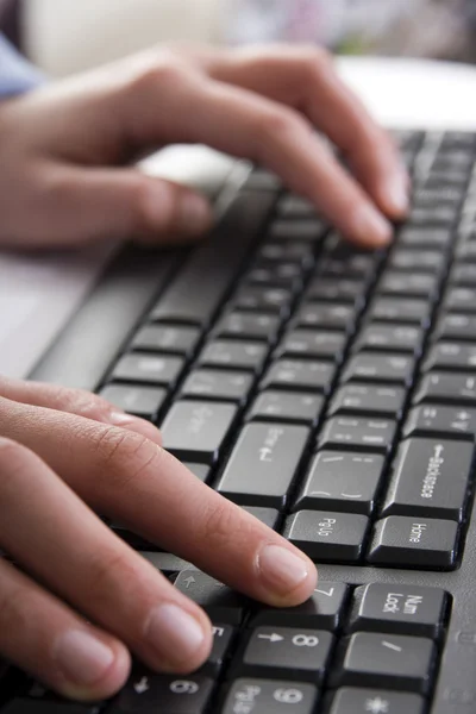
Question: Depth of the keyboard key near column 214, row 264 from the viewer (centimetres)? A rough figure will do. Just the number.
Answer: 59

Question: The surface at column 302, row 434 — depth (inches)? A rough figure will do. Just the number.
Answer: 19

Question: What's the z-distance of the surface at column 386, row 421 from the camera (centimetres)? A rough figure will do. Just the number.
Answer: 49

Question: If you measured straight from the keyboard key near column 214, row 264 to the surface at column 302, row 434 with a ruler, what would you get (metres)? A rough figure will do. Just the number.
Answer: 0.12

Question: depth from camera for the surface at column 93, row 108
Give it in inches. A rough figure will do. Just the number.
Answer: 26

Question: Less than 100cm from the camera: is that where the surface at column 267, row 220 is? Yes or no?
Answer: Yes

